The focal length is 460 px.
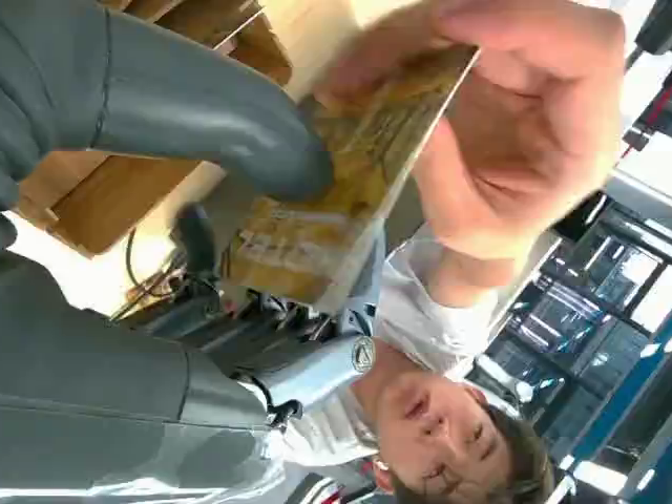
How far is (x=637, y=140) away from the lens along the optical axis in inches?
185.78

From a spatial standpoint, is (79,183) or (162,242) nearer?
(79,183)

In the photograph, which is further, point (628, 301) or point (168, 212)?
point (628, 301)

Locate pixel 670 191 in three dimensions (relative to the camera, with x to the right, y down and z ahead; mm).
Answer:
(3270, -591, 4446)

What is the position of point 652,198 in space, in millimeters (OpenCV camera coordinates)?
(3192, -535, 4585)

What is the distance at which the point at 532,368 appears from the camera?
4.856 meters

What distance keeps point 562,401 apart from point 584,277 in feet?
4.377

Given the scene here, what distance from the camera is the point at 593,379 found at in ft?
15.071

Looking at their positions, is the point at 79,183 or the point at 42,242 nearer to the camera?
the point at 79,183

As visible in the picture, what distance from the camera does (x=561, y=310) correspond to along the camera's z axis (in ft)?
16.122

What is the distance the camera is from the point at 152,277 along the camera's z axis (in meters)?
0.559

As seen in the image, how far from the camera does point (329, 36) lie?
540mm

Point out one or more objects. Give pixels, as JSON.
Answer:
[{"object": "card", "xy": [348, 201]}]

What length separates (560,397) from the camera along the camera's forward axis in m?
4.659

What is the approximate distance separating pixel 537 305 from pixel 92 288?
204.90 inches

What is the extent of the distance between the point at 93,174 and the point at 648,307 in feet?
17.868

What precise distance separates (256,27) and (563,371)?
205.75 inches

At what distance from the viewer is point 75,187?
0.319m
